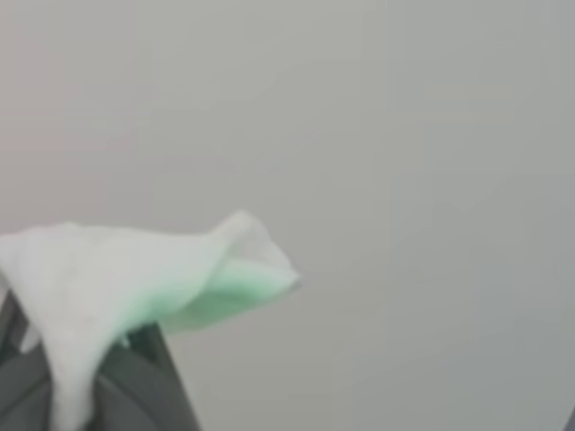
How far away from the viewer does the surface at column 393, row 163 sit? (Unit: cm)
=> around 46.6 centimeters
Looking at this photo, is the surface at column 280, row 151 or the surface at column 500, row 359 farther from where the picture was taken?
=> the surface at column 500, row 359
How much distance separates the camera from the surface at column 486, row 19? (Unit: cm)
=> around 43.2 centimeters
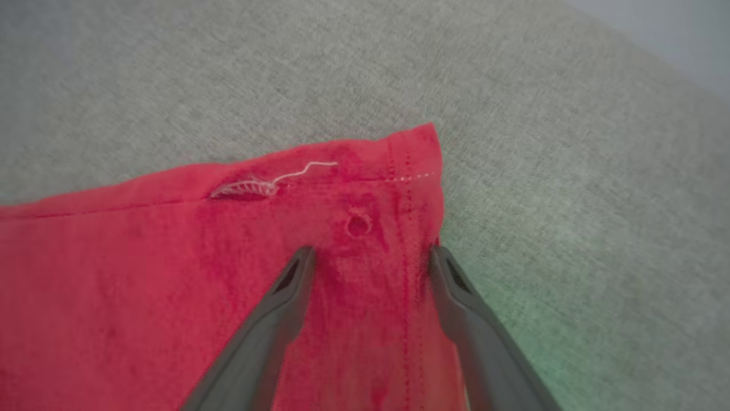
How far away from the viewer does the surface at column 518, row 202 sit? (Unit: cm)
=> around 12.7 centimeters
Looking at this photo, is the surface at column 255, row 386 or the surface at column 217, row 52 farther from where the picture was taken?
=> the surface at column 217, row 52
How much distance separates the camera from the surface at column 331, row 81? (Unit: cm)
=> around 14.0 centimeters
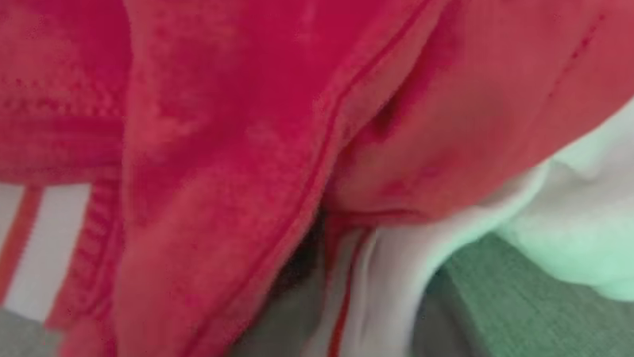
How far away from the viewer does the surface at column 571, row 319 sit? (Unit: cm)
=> around 10.4 centimeters
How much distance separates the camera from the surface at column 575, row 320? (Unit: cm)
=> around 10.4 centimeters
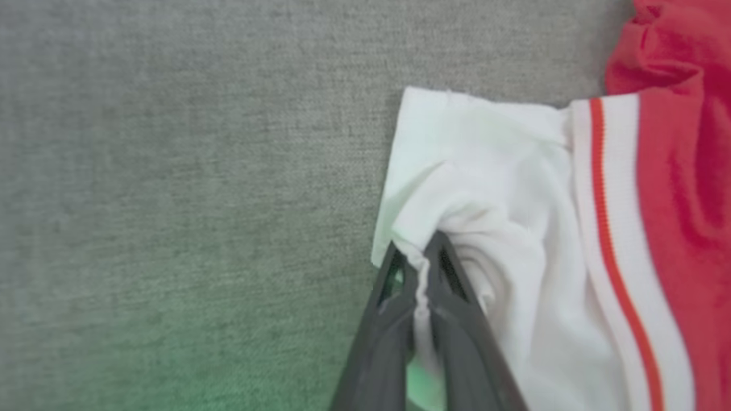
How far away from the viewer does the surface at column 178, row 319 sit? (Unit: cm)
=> around 10.6 centimeters
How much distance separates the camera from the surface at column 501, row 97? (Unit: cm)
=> around 11.7 centimeters
